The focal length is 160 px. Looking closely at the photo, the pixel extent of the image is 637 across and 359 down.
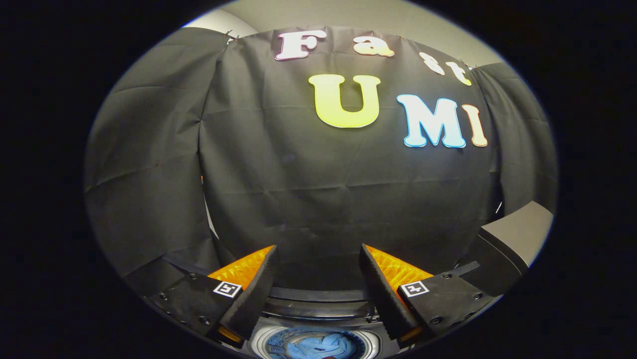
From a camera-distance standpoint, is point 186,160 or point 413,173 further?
point 413,173

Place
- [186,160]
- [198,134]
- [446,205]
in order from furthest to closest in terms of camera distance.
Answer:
[446,205] > [198,134] > [186,160]

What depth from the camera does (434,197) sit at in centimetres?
65.5

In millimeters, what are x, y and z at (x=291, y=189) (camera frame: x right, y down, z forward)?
(-132, 16, 663)

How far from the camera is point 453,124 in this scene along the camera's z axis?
560mm

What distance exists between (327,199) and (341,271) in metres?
0.470

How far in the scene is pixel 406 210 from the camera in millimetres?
685

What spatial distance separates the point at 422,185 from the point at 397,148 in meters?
0.230

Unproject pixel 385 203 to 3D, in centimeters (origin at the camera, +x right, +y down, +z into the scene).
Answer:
(27.8, 8.7, 69.0)

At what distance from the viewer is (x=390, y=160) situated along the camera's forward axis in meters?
0.660

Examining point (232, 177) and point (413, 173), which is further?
point (413, 173)

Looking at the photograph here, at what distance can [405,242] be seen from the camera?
2.341ft

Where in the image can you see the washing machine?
(318,304)

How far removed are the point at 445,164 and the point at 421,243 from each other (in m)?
0.480

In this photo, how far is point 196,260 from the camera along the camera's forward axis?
402mm

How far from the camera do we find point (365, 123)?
64.1cm

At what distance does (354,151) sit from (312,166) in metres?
0.190

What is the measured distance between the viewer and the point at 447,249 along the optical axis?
68.9cm
